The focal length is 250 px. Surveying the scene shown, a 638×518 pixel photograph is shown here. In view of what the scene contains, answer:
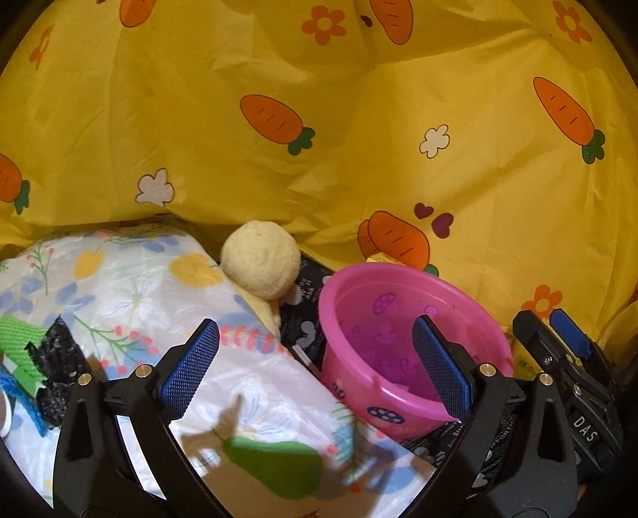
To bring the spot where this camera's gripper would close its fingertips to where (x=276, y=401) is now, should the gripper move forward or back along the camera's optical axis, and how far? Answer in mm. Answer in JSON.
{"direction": "forward", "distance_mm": 65}

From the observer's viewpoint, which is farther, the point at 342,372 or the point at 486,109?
the point at 486,109

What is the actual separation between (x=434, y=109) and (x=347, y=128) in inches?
7.54

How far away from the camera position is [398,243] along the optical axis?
18.72 inches

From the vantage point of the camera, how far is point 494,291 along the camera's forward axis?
1.147 feet

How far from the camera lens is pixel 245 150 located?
0.420 metres

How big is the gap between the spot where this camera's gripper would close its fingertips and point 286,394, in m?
0.126

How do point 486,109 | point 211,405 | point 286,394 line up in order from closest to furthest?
point 211,405
point 286,394
point 486,109

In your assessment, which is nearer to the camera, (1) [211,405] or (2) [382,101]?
(1) [211,405]

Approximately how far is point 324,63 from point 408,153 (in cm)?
23.8

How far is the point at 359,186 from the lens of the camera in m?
0.496

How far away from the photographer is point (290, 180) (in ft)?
1.662

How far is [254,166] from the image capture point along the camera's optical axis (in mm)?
448

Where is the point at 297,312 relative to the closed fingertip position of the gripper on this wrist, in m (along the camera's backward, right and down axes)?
(-0.382, -0.039, 0.091)

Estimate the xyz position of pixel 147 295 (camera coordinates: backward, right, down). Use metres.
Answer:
(-0.245, -0.207, 0.051)

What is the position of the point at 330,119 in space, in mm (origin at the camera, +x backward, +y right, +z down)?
(-444, 30, -277)

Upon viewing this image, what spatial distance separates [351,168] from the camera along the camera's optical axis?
0.500 m

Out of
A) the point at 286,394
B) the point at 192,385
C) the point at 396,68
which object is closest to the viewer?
the point at 192,385

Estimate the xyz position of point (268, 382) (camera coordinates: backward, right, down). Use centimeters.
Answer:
(-21.1, -4.6, 12.5)

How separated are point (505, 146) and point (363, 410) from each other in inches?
16.67

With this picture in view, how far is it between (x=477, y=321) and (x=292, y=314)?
365 mm

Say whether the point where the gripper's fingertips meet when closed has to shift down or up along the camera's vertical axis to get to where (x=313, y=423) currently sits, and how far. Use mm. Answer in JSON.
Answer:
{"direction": "down", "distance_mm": 119}

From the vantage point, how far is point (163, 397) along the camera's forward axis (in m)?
0.057

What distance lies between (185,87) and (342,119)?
0.316 metres

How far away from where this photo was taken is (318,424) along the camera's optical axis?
18.2 cm
